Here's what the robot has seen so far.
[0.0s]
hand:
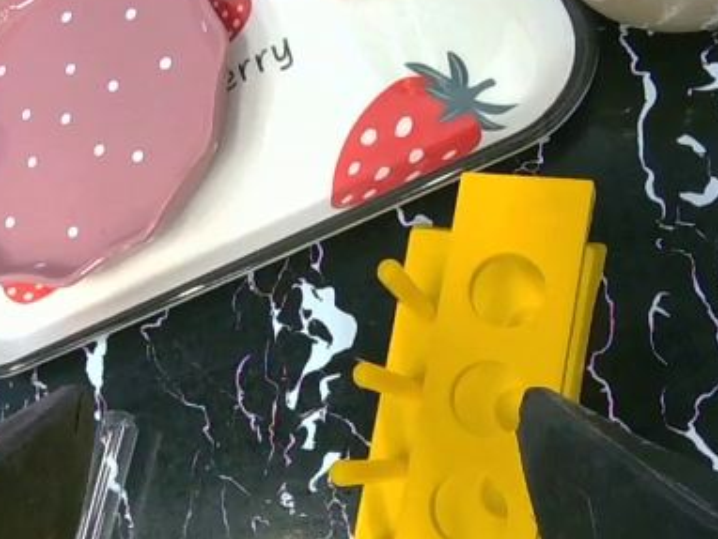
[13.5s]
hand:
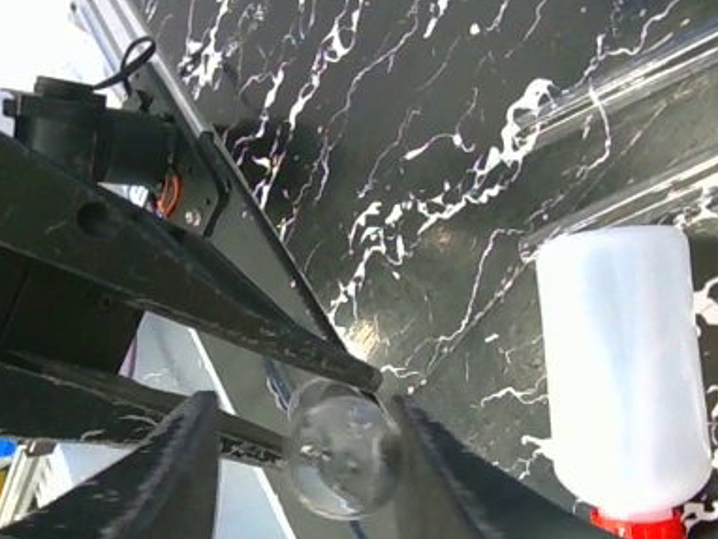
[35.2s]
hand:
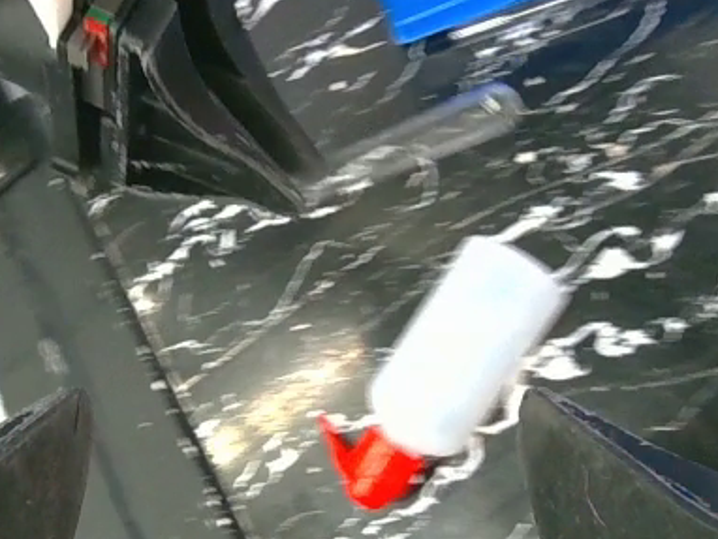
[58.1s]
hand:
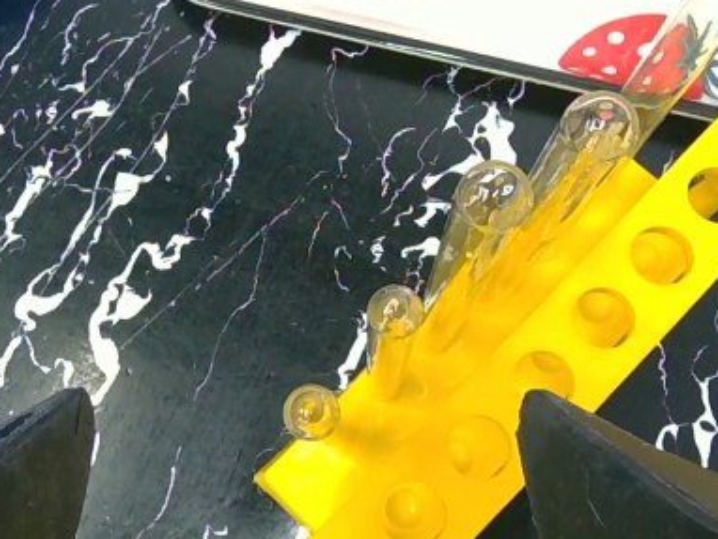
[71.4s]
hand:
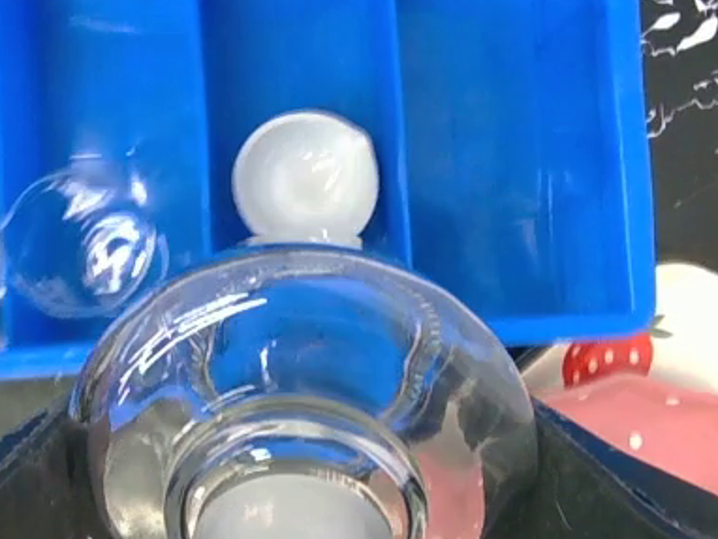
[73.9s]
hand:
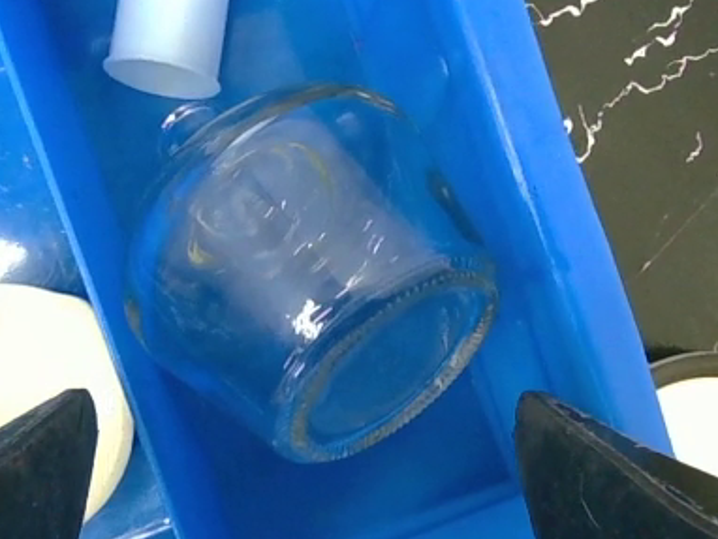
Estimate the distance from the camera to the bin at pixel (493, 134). ~14 cm.
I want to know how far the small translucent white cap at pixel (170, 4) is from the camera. ~18 cm.
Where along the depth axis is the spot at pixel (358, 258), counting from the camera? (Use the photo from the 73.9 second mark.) ~14 cm.
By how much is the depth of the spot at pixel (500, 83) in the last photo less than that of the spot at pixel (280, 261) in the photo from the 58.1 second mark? 23 cm.
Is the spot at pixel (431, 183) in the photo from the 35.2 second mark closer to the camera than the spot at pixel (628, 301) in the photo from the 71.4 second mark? No.
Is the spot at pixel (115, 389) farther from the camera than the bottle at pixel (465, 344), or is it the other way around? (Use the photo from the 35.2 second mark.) The spot at pixel (115, 389).
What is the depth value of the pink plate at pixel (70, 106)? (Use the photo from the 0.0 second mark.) ~39 cm.
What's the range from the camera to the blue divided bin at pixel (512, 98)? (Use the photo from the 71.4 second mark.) ~38 cm.
